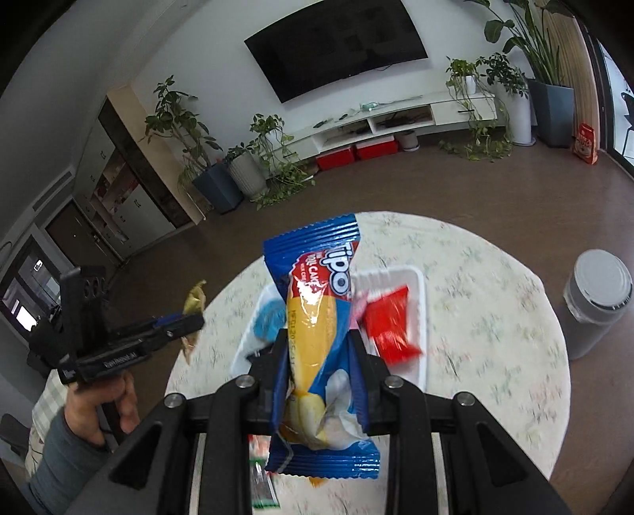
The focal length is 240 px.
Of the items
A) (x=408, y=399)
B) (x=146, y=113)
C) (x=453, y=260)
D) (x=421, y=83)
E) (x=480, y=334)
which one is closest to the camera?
(x=408, y=399)

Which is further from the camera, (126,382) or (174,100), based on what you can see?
(174,100)

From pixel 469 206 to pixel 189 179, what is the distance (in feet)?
8.862

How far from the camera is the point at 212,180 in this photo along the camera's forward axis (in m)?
2.110

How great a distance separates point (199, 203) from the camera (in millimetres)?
2657

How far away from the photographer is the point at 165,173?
2.282m

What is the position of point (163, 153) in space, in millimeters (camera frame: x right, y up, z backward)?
(-1822, 1433, -2166)

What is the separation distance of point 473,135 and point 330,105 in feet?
4.007

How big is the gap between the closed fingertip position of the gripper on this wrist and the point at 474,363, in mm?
212

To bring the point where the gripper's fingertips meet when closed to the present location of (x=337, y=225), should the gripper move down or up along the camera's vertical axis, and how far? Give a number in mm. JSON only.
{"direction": "up", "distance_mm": 65}

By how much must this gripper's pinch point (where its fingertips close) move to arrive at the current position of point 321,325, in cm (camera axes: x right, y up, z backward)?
(0.1, 1.5, 2.7)

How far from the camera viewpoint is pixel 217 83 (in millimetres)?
1608

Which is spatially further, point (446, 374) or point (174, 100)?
point (174, 100)

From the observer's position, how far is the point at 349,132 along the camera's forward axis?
1.884m

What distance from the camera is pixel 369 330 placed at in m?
0.278

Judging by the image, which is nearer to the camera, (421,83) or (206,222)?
(421,83)

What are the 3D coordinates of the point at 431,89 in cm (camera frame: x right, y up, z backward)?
(95.4, 156.1, -143.7)

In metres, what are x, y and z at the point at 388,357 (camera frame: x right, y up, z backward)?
(0.077, -0.091, -0.248)

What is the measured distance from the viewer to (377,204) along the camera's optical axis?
1381mm

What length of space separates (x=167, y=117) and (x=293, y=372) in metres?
2.599

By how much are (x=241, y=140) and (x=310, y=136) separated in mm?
774

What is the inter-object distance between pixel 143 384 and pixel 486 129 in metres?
3.095

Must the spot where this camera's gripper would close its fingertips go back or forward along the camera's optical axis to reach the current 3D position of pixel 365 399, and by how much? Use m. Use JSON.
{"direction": "back", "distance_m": 0.058}

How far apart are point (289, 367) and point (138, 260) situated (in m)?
4.305

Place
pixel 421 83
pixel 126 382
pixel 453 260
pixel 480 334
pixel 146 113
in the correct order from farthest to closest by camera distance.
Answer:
pixel 146 113 → pixel 421 83 → pixel 453 260 → pixel 480 334 → pixel 126 382

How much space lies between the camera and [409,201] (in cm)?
127.6

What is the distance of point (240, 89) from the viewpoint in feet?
5.452
